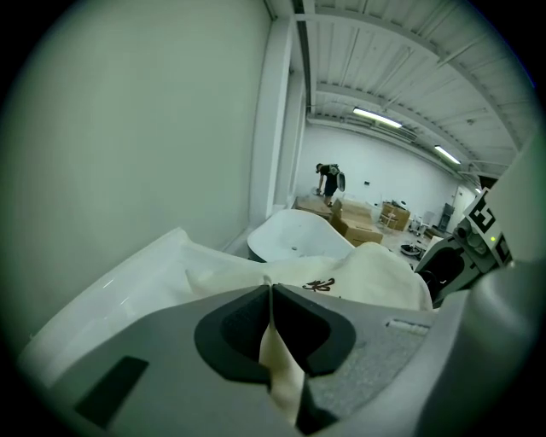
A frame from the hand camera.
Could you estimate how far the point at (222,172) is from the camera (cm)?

Somewhere near 65.2 centimeters.

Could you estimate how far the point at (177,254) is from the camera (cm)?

Looks like 27.3 centimeters.

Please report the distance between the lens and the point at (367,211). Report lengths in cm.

178.1 centimeters, roughly.

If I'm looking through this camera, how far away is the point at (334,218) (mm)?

Around 1919 millimeters.

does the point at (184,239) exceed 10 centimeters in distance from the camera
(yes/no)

Yes.

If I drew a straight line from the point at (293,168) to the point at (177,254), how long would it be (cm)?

They're about 271.0 centimeters apart.

